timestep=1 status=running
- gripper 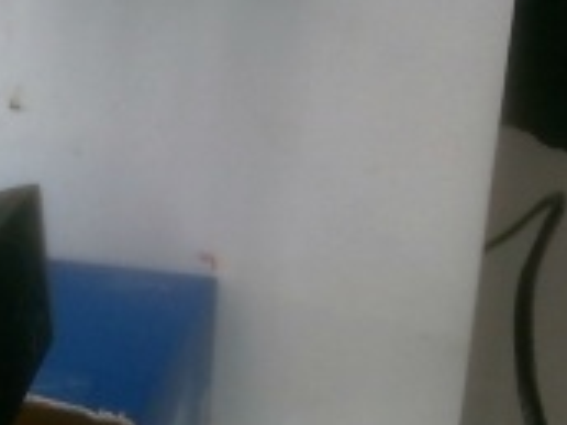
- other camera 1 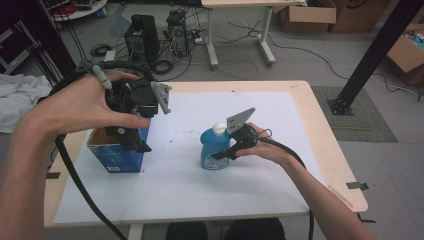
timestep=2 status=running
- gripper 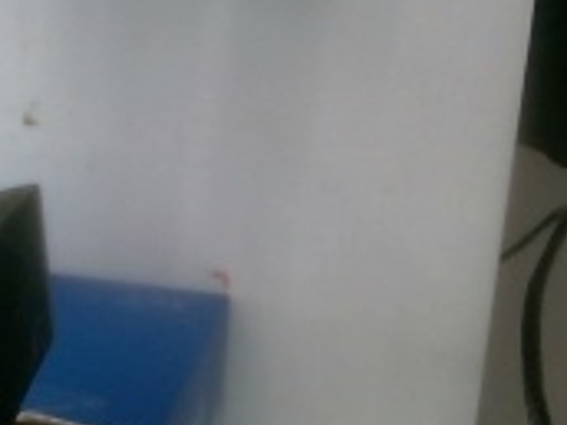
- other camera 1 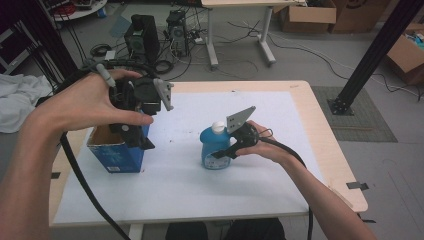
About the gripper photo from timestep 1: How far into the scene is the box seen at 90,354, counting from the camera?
approximately 11.3in
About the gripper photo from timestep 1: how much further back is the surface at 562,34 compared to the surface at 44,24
approximately 3.7in
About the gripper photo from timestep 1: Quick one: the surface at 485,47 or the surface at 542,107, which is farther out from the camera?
the surface at 542,107
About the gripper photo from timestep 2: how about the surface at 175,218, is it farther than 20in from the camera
no
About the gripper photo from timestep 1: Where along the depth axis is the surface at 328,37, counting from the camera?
approximately 14.5in
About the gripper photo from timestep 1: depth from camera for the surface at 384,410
approximately 16.1in
